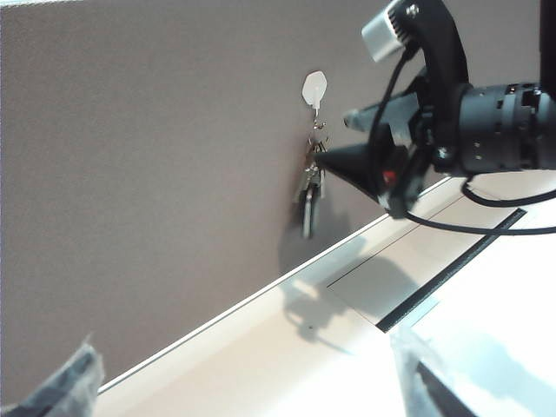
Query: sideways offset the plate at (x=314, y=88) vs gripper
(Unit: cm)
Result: right: 3.4cm
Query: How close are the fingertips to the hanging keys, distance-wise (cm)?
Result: 35.2cm
